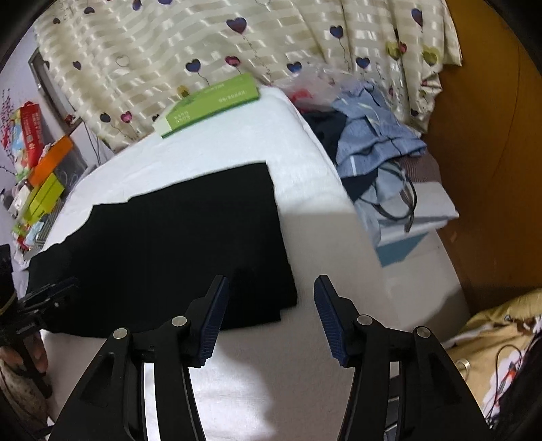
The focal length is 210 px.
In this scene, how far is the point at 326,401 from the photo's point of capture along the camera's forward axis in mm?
87

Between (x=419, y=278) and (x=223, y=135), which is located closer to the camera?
(x=223, y=135)

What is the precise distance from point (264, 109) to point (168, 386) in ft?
1.292

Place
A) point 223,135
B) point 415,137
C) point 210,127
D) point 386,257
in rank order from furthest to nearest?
point 386,257 > point 415,137 > point 210,127 > point 223,135

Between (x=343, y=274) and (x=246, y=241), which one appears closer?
(x=343, y=274)

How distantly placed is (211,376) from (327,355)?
0.256 feet

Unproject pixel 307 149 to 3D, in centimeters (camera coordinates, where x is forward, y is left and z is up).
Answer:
(22.8, -4.4, 9.2)

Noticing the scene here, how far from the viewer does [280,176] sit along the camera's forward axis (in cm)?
20.9

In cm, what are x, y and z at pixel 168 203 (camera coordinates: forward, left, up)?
(22.9, 12.0, 3.0)

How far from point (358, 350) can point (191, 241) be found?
0.163 m

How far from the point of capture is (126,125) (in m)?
0.547

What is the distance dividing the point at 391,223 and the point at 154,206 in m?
0.524

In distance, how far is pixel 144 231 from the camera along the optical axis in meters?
0.212

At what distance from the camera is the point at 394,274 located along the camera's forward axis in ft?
2.428

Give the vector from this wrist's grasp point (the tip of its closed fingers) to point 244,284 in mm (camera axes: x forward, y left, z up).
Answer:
(15, 19, -3)

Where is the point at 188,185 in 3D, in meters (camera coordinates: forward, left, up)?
(0.240, 0.098, 0.052)

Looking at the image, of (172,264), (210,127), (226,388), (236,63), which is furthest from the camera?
(236,63)

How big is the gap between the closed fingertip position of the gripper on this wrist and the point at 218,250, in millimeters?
61

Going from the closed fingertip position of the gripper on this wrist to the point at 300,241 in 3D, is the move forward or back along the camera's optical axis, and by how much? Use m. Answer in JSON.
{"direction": "forward", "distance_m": 0.030}

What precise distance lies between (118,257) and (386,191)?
519mm

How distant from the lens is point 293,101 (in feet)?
1.671

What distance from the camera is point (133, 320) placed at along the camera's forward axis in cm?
14.5

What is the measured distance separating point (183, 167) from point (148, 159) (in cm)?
14.3

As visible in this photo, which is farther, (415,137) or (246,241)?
(415,137)

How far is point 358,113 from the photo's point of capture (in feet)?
1.351

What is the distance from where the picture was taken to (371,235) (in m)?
0.483

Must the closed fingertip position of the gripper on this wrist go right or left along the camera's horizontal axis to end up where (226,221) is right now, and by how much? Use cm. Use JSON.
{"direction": "left", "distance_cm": 3.9}
